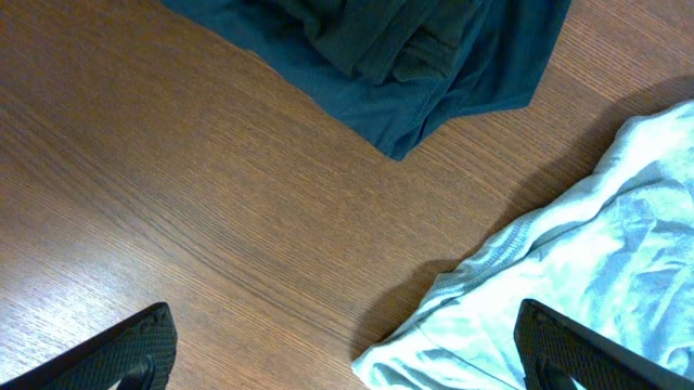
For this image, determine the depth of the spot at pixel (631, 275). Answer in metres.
0.27 m
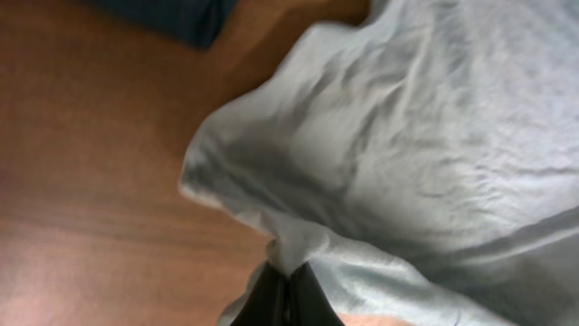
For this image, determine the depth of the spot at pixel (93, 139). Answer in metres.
0.21 m
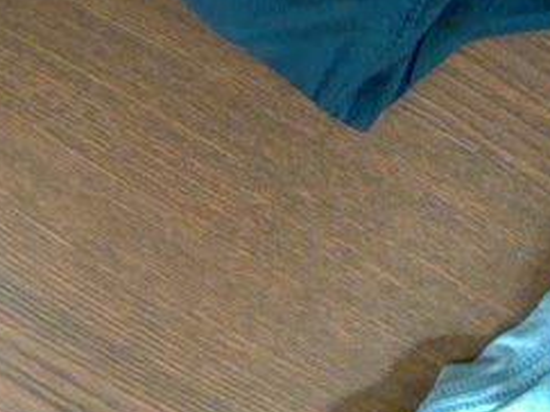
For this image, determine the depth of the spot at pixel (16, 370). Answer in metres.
0.28 m
